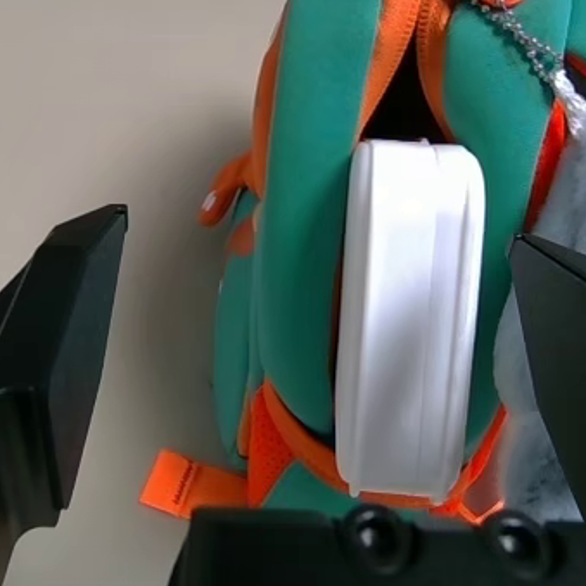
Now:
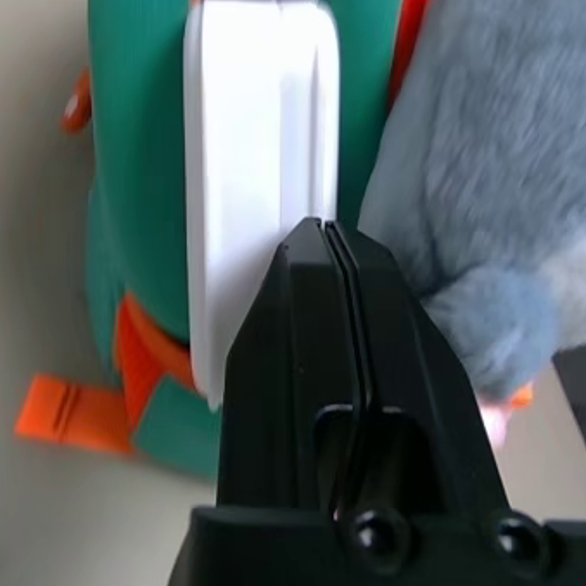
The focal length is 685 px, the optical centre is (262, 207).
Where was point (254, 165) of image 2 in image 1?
[408, 285]
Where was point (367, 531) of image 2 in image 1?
on the gripper
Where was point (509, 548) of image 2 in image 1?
on the gripper
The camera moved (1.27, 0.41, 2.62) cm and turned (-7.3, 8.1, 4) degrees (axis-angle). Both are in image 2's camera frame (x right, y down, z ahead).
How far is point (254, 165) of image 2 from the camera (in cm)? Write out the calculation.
In image 1: (408, 285)
Lens distortion: small
Without the rotation = (408, 285) rotated by (7.3, -8.1, -4) degrees = (310, 190)
Shift in x = 310 - 254 = 56 px
Pixels from centre = 310 - 262 = 48 px
Depth = (focal length · move right - pixels from centre · move ahead) / shift = (685 · 1.27 - 48 · 2.62) / 56 = (869.95 - 125.76) / 56 = 744.19 / 56 = 13.3 cm
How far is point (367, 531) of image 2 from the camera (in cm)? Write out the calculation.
In image 1: it moves with the camera, so can't triangulate
Depth by eye ≈ 6.1 cm
